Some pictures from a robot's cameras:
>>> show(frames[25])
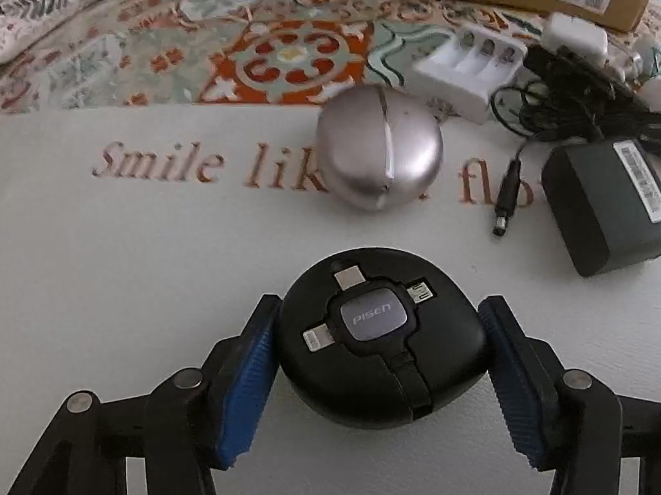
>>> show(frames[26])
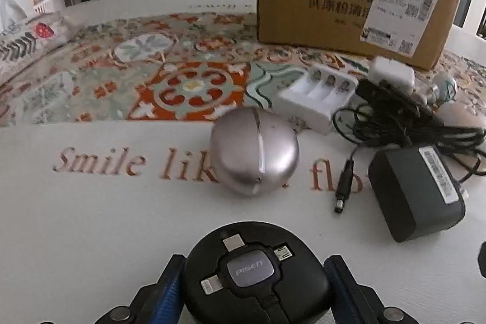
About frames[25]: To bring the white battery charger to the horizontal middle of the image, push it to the left.
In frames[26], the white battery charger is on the right.
